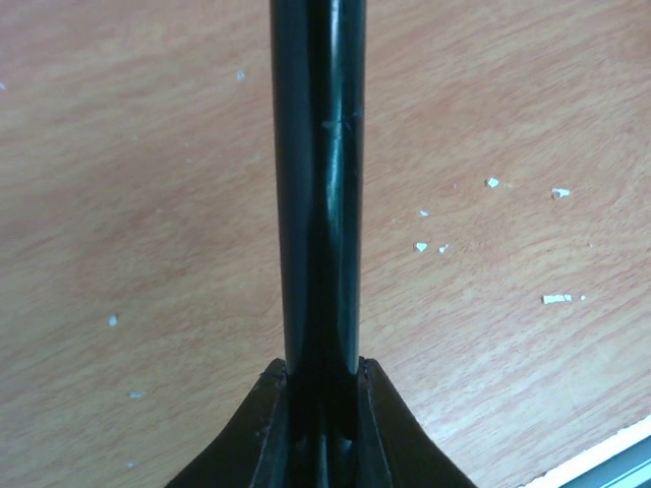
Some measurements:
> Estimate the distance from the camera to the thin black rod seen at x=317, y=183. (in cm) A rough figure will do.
6
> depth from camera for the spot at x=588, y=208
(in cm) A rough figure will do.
17
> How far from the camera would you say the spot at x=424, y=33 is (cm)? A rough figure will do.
18
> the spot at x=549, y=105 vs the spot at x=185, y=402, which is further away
spot at x=549, y=105
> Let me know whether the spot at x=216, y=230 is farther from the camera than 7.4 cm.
yes
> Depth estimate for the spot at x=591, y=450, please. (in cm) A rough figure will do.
16
